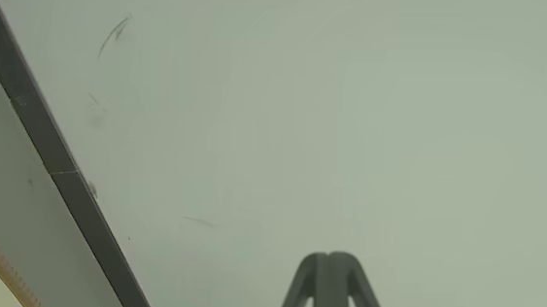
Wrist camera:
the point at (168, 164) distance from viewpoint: 22.7 in
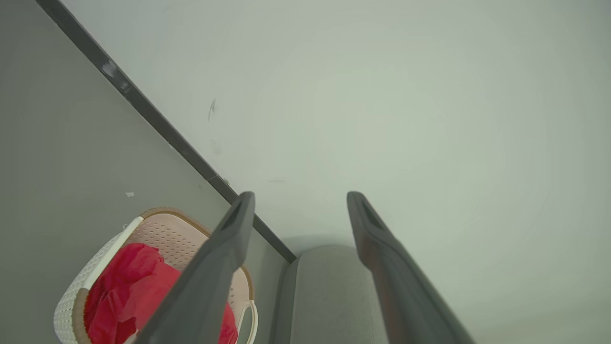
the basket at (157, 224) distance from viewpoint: 16.2 in
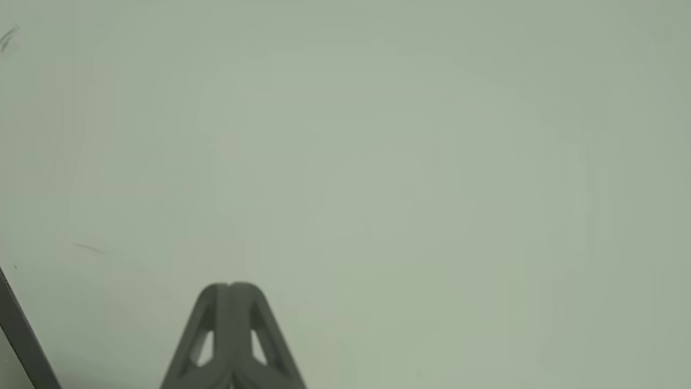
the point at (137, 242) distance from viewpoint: 20.3 in
